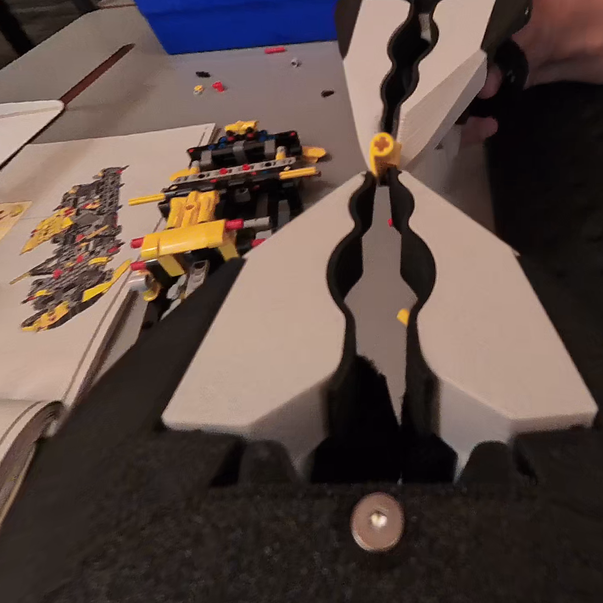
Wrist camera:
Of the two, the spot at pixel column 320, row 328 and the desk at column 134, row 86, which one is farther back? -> desk at column 134, row 86
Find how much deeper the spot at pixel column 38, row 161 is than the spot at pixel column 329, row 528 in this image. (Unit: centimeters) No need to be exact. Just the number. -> 39
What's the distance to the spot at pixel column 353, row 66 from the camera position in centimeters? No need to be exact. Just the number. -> 17
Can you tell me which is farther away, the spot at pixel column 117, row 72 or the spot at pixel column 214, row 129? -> spot at pixel column 117, row 72
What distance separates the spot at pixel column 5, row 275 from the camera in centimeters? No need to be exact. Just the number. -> 35
